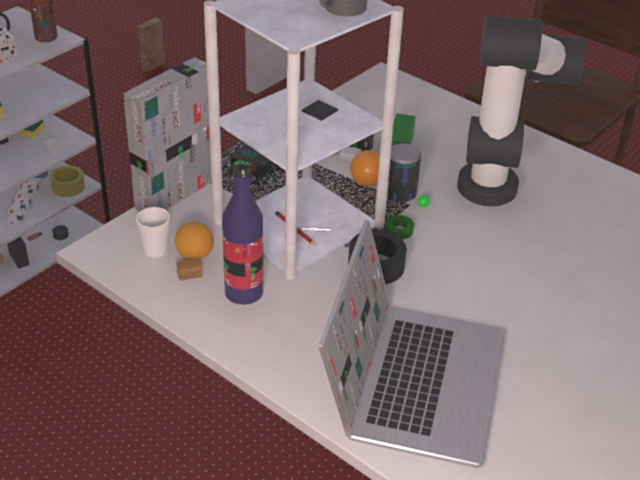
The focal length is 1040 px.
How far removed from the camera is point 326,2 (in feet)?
6.152

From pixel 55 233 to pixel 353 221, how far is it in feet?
4.743

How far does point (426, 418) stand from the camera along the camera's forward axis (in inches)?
70.18

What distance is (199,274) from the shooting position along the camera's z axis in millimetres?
2059

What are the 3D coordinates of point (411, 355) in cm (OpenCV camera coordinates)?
(16.7, 21.1, 189.7)

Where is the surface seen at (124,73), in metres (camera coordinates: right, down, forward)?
(-0.786, -0.669, 4.183)

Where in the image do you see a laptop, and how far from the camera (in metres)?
(408,369), 1.870 metres

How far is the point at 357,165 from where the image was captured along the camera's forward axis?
227.9cm

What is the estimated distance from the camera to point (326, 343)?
5.407 ft

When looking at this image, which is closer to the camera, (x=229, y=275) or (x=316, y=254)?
(x=229, y=275)

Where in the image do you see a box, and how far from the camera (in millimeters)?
[255, 160], 2335 millimeters

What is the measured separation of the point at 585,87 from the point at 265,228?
1.543 m

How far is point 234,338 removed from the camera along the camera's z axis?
1.936m

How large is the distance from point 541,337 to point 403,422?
0.357 metres

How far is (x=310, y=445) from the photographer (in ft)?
8.964

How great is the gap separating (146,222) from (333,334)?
23.54 inches

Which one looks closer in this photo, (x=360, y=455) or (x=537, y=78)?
(x=360, y=455)

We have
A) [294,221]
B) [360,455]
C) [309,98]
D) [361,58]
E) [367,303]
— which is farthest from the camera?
[361,58]

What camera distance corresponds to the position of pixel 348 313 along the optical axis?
5.761 ft
